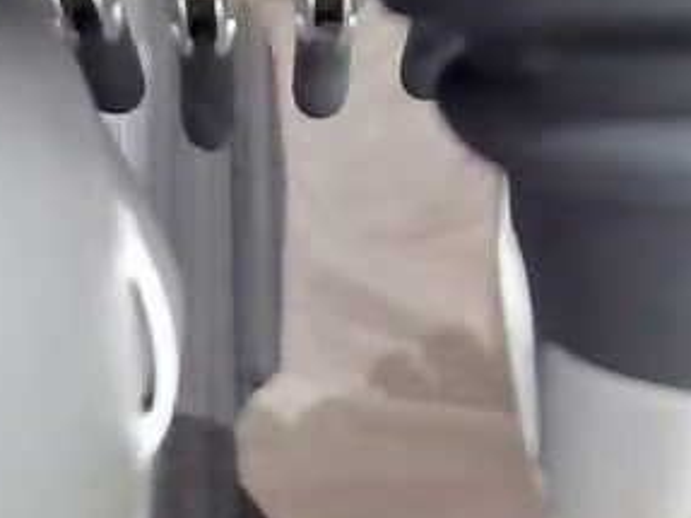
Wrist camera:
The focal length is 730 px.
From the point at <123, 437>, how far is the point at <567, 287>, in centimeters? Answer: 7.1
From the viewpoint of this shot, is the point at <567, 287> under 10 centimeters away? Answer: yep
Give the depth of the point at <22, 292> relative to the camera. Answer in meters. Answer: 0.085
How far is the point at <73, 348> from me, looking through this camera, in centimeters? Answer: 9.3
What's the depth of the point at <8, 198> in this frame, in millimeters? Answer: 85
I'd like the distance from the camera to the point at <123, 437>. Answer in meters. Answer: 0.107
